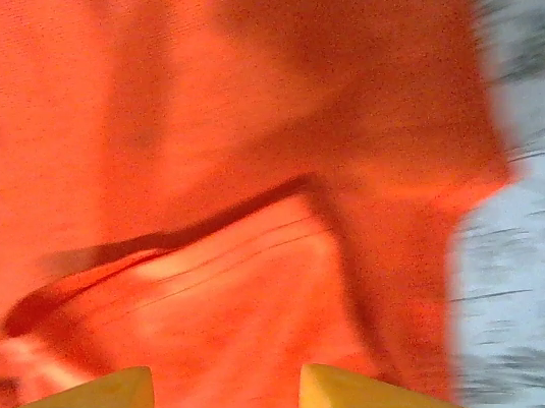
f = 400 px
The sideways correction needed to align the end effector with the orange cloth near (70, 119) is 63 millimetres to the left.
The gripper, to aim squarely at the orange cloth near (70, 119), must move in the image up.
